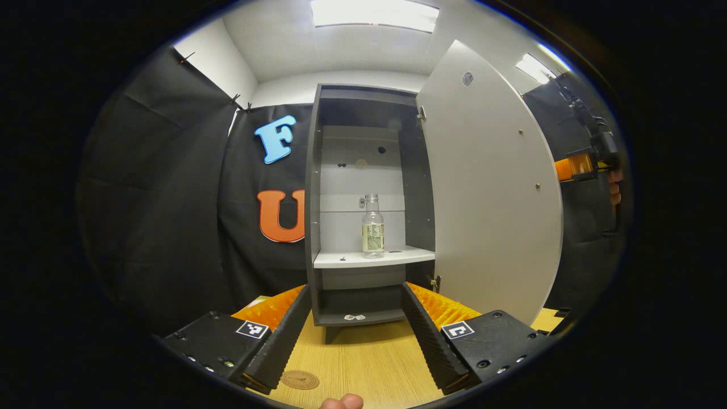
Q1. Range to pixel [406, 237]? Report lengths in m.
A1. Its depth is about 0.712 meters.

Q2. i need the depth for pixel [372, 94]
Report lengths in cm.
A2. 52.3 centimeters.

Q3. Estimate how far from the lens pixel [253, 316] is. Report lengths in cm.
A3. 7.8 centimeters.

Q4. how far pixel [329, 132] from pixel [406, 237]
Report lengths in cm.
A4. Approximately 61.2 centimeters.

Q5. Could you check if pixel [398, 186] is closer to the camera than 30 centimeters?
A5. no

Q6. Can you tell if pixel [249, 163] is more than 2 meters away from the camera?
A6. no

